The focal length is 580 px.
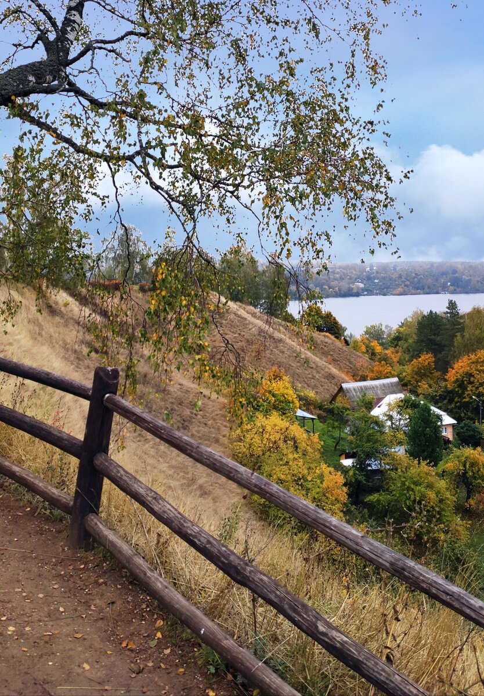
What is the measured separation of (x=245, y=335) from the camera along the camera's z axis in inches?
2383

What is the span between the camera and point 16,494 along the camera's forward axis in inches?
249

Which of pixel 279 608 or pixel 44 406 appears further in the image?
pixel 44 406

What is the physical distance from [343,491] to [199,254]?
26711 mm

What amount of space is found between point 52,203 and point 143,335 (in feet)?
14.8

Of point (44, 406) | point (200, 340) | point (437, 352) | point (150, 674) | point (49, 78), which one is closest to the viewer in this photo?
point (150, 674)

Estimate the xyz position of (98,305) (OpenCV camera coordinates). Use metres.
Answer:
(-2.51, -0.75, 10.16)

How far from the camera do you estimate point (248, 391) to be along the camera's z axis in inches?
376

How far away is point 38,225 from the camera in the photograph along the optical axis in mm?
11711

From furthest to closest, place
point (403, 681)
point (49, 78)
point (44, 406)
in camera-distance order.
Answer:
1. point (44, 406)
2. point (49, 78)
3. point (403, 681)

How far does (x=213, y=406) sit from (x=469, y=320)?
52142 millimetres

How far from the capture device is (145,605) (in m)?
4.45

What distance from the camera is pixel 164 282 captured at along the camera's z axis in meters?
7.77

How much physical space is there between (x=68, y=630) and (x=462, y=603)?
110 inches

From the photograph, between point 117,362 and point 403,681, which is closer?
point 403,681

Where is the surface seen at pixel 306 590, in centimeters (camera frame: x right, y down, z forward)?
(50, 189, 450)

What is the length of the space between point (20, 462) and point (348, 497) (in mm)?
35143

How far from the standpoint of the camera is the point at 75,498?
505 cm

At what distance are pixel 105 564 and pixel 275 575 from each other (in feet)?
4.80

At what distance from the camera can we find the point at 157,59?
7.66 m

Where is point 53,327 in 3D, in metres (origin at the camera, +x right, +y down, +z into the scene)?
(-10.84, -1.15, 33.31)

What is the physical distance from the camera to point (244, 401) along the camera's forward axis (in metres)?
9.42

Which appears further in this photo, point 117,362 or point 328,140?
point 117,362
